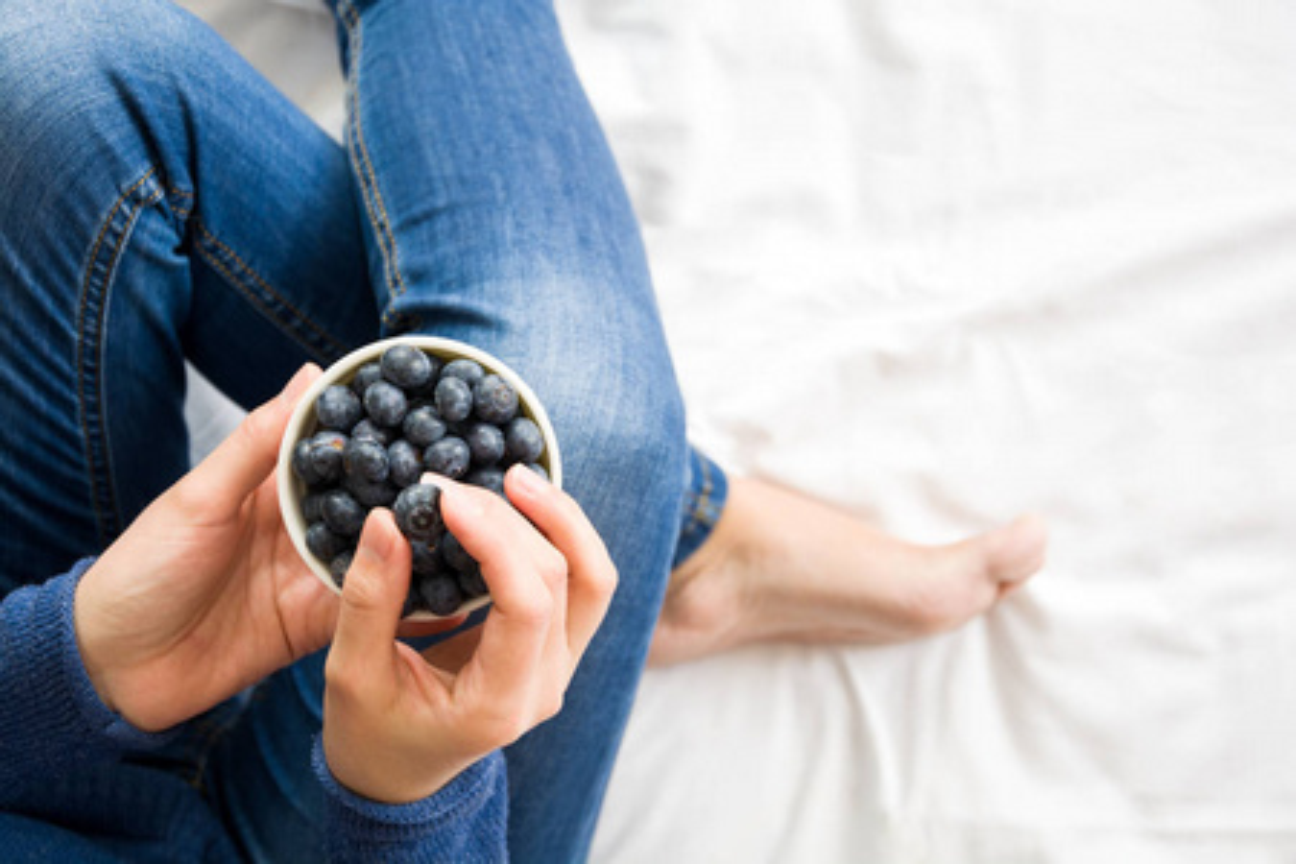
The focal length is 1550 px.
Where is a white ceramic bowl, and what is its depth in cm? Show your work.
Pixel: (344, 375)
Edge pixels: (280, 485), (522, 381)
Size in the image = √((522 − 280)² + (485 − 381)²) = 263 px
Physical size ≈ 9.3 cm
Depth = focal length × physical size ÷ size in the image = 1550 × 9.3 ÷ 263 = 54.8 cm
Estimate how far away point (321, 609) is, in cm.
62.2
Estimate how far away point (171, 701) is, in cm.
60.5
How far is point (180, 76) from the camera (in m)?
0.66
